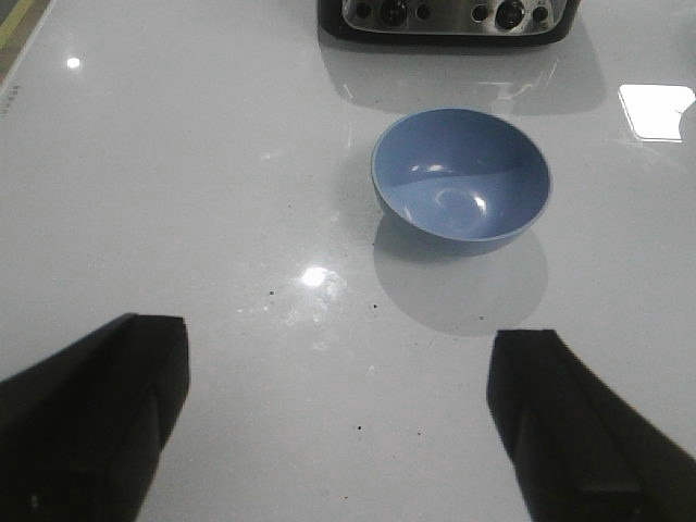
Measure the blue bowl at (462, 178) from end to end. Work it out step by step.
Actual size ≈ 13.3 cm
Endpoints: (375, 145), (543, 210)
Size in the image = √((543 - 375)² + (210 - 145)²) = 180 px
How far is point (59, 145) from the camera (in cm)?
48.6
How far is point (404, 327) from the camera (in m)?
0.386
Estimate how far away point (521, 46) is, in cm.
56.3
